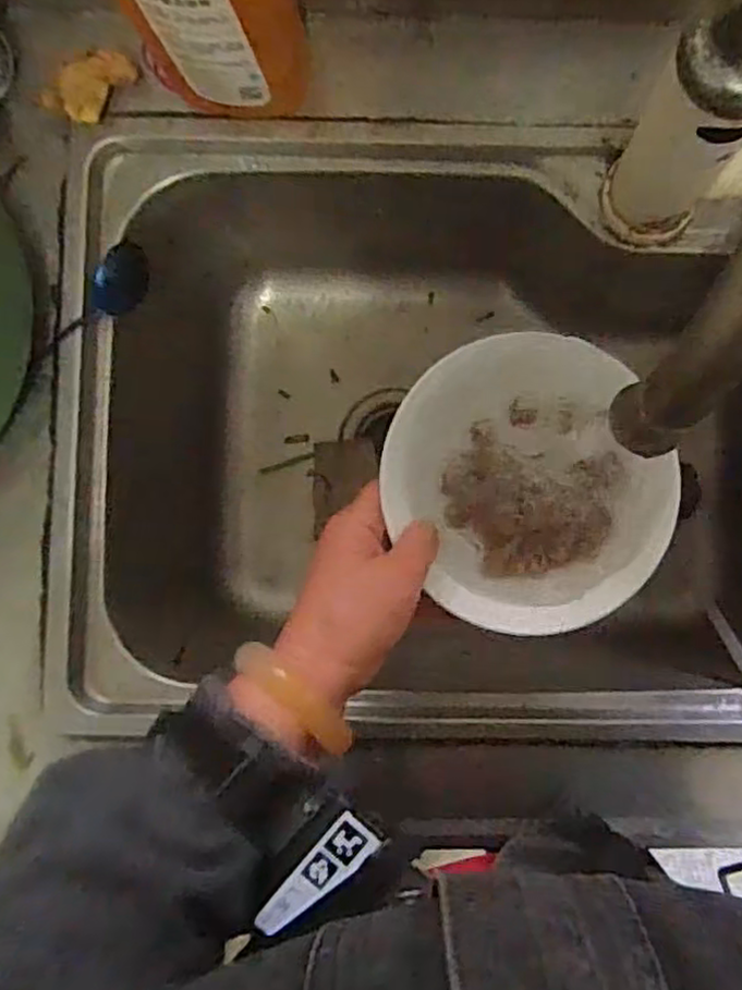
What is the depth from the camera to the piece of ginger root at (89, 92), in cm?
49.9
